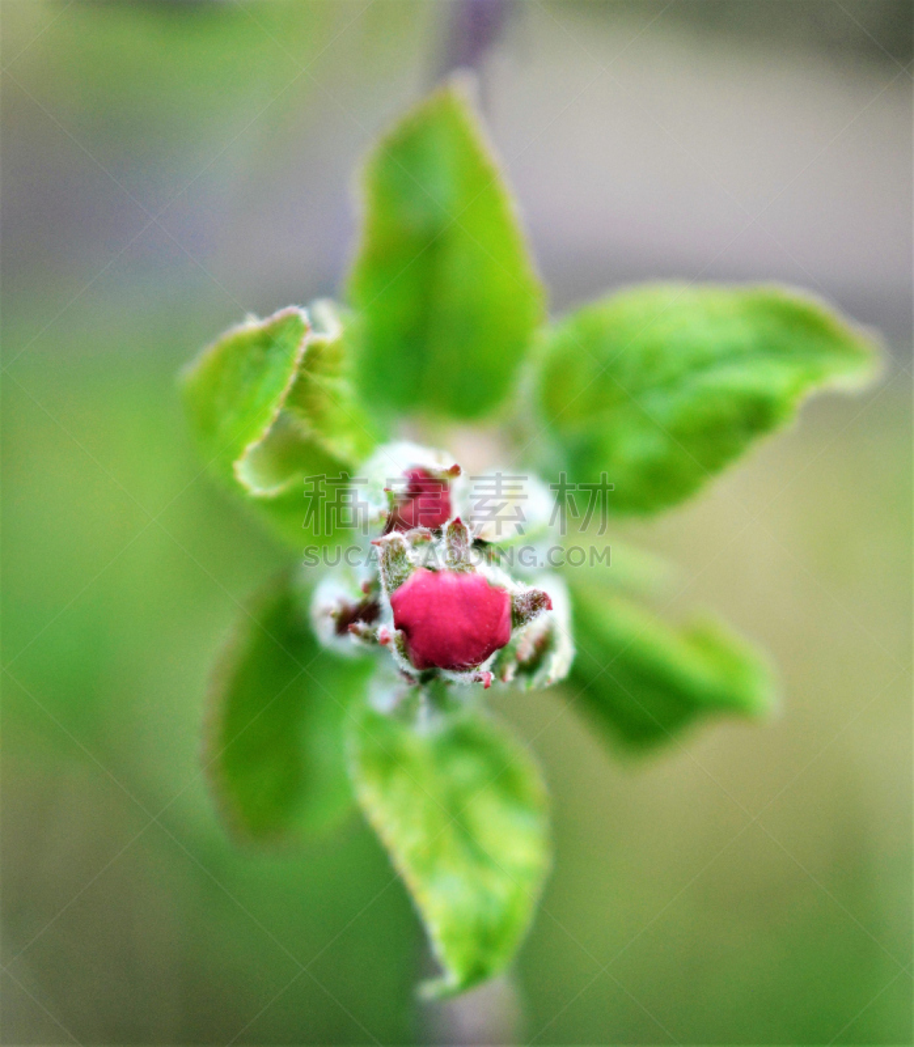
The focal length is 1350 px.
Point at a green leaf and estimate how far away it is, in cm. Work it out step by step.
Pixel: (440, 267)
Edge pixels: (435, 94), (445, 414)
Size in the image = sqrt((445 - 435)**2 + (414 - 94)**2) = 320 px
Physical size ~ 2.7 cm
Distance = focal length * physical size / size in the image = 1350 * 2.7 / 320 = 11.4 cm
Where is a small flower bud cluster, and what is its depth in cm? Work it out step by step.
Pixel: (440, 590)
Edge pixels: (364, 470), (537, 685)
Size in the image = sqrt((537 - 364)**2 + (685 - 470)**2) = 276 px
Physical size ~ 1.8 cm
Distance = focal length * physical size / size in the image = 1350 * 1.8 / 276 = 8.8 cm
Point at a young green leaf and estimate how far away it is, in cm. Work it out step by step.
Pixel: (685, 381)
Edge pixels: (546, 425), (866, 334)
Size in the image = sqrt((866 - 546)**2 + (425 - 334)**2) = 333 px
Physical size ~ 2.7 cm
Distance = focal length * physical size / size in the image = 1350 * 2.7 / 333 = 10.9 cm
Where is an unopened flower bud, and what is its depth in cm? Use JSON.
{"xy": [451, 618], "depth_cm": 8.4}
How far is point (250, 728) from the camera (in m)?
0.11
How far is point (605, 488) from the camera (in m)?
0.11
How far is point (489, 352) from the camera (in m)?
0.12
